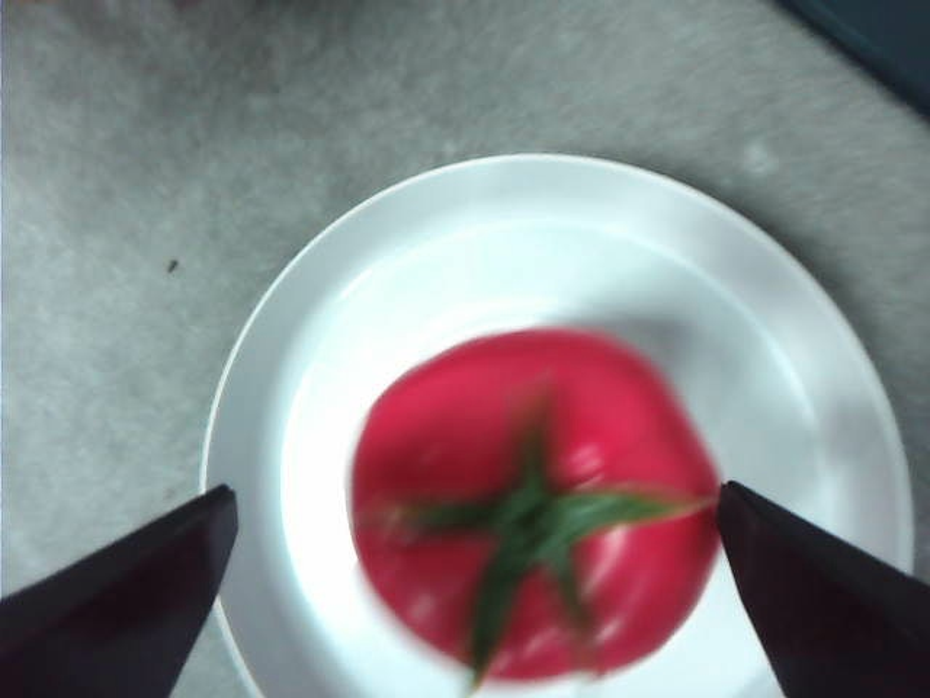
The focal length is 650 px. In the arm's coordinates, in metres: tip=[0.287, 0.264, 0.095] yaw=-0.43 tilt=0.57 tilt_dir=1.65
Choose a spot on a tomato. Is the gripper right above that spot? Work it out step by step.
Tomato: pixel (534, 500)
Going straight down, the gripper lands at: (486, 502)
Gap right in the image ≈ 0.009 m
Gap up in the image ≈ 0.001 m
Image right, in the arm's axes = (cos(yaw), sin(yaw)) = (cos(-0.43), sin(-0.43)) = (0.909, -0.417)
Image up, in the arm's axes = (-sin(yaw), cos(yaw)) = (0.417, 0.909)
Move = gap right × image right + gap up × image up = 0.009 × (0.909, -0.417) + 0.001 × (0.417, 0.909) = (0.009, -0.003) m
Target = tip + move = (0.287, 0.264) + (0.009, -0.003) = (0.296, 0.261) m
Distance to move = √(0.009² + (-0.003)²) = 0.009 m
Lined up (within 0.02 m)? 0.009 < 0.02, so yes
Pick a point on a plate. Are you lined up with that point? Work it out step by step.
Plate: pixel (364, 290)
Going straight down, the gripper lands at: (486, 502)
Gap right in the image ≈ -0.055 m
Gap up in the image ≈ 0.055 m
Image right, in the arm's axes = (cos(yaw), sin(yaw)) = (cos(-0.43), sin(-0.43)) = (0.909, -0.417)
Image up, in the arm's axes = (-sin(yaw), cos(yaw)) = (0.417, 0.909)
Move = gap right × image right + gap up × image up = -0.055 × (0.909, -0.417) + 0.055 × (0.417, 0.909) = (-0.027, 0.073) m
Target = tip + move = (0.287, 0.264) + (-0.027, 0.073) = (0.260, 0.337) m
Distance to move = √((-0.027)² + 0.073²) = 0.078 m
Lined up (within 0.02 m)? 0.078 ≥ 0.02, so no
